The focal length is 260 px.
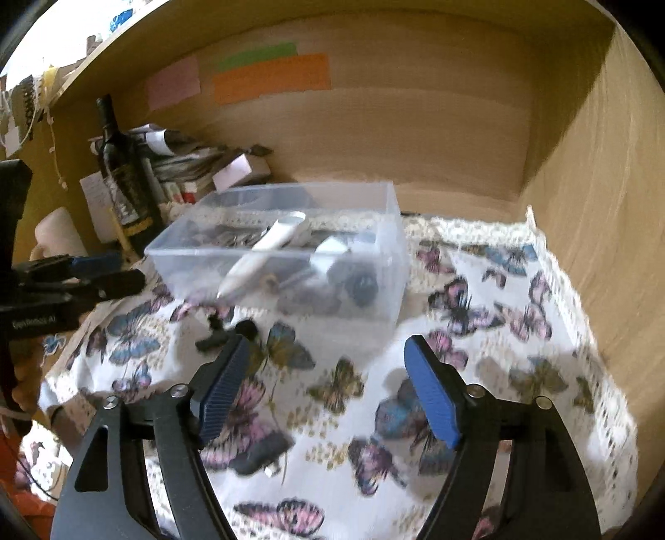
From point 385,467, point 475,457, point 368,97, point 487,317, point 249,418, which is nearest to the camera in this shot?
point 475,457

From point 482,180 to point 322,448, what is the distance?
0.41m

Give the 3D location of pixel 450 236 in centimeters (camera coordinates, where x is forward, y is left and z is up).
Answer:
(32.0, -17.1, 5.4)

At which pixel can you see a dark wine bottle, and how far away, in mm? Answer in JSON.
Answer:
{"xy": [124, 182], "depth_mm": 276}

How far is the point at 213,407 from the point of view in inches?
2.69

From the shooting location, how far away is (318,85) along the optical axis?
12.12 inches

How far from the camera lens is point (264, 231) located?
1.149ft

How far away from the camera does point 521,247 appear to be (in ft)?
0.91

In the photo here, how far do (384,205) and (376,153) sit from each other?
4.06 inches

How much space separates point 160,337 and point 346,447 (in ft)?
0.69

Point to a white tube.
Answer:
(265, 249)

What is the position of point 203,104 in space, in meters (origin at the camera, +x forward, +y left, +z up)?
(0.350, 0.222, 0.312)

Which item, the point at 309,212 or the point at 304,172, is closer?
the point at 309,212

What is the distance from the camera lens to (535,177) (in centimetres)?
25.9

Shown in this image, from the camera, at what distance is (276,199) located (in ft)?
1.11

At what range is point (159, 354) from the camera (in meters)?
0.21

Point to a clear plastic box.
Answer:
(376, 215)

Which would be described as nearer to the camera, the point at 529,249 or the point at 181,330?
the point at 181,330

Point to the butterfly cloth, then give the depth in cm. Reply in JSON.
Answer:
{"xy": [498, 353], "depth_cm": 18.1}

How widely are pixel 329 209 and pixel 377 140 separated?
13.5cm

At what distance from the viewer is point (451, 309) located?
23.0 cm
